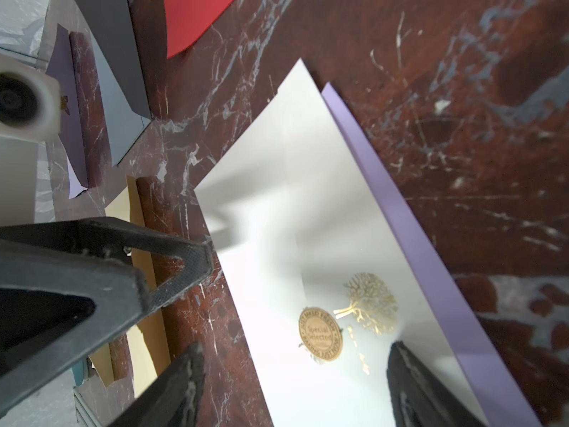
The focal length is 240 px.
If you sort the white envelope seen at (298, 227) and the lilac envelope seen at (500, 396) by negative x ascending, which is at index 0, the white envelope seen at (298, 227) or the lilac envelope seen at (500, 396)?
A: the white envelope B: the lilac envelope

B: the lilac envelope

If a tracker's offset is estimated x minus true x (rightward positive), and it put the estimate on the round gold seal when the truth was the lilac envelope seen at (500, 396), is the offset negative or positive?
A: negative B: positive

A: negative

Reading the photo as a north-up map, which of the white envelope seen at (298, 227) or the lilac envelope seen at (500, 396) would you reach first when walking in from its northern edge?
A: the lilac envelope B: the white envelope

B: the white envelope

